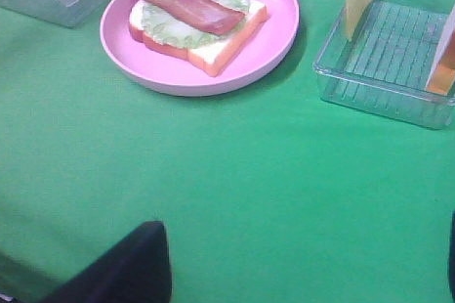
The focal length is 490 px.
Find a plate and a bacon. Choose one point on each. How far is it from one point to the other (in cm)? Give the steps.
Plate: at (163, 73), depth ≈ 49.9 cm
Bacon: at (189, 7), depth ≈ 51.4 cm
Offset across the image ≈ 7.5 cm
Depth offset = 51.4 - 49.9 = 1.5 cm
Total distance = √(offset across the image² + depth offset²) = √(7.5² + 1.5²) = 7.6 cm
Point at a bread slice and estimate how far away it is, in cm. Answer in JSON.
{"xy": [211, 57], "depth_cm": 48.6}
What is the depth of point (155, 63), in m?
0.510
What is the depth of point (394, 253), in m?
0.374
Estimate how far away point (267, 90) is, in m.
0.489
